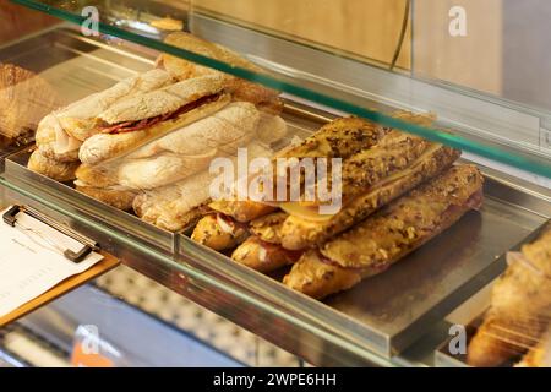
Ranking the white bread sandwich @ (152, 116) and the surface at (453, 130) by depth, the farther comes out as the white bread sandwich @ (152, 116).
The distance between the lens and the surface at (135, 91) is 1.76 meters.
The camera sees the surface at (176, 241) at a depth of 1.61 meters.
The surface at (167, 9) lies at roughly 1.75 meters from the camera.
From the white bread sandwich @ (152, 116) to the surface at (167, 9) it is 0.15 meters.
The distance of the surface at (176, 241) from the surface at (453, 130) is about 0.35 meters.
